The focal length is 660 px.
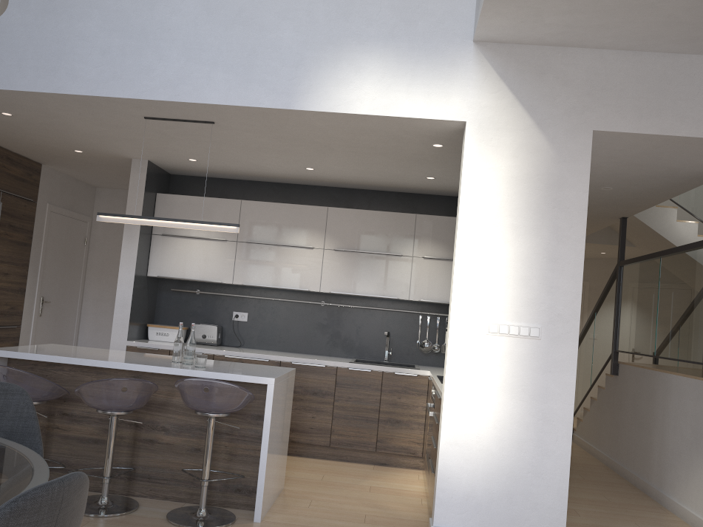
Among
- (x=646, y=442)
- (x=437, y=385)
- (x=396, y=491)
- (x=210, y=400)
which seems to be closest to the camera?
(x=210, y=400)

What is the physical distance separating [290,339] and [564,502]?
10.6 ft

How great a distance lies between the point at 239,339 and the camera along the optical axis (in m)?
6.39

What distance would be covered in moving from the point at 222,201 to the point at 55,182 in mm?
2098

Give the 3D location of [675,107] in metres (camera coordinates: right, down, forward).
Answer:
(1.92, -0.92, 3.89)

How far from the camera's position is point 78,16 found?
422cm

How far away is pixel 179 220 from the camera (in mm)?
4464

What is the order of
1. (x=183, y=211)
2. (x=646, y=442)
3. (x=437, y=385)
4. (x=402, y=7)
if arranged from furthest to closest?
(x=183, y=211) > (x=646, y=442) > (x=437, y=385) > (x=402, y=7)

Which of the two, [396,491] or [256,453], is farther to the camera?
[396,491]

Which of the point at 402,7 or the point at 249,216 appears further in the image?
the point at 249,216

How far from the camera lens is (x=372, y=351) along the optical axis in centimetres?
628

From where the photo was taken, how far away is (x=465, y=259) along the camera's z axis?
3.91 meters

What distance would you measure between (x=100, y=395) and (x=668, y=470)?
4253mm

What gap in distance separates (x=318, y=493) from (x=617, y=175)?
10.5 feet

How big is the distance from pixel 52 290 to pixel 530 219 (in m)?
5.37

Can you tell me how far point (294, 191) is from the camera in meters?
6.47

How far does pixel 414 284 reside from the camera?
599 cm

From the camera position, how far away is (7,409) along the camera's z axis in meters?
2.45

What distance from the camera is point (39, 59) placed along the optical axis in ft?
13.8

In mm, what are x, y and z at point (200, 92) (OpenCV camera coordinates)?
(-945, -1070, 4114)

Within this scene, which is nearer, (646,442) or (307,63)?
(307,63)

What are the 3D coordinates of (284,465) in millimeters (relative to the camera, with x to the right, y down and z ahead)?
(-471, 1412, 4580)

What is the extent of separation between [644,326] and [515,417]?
2.63 m
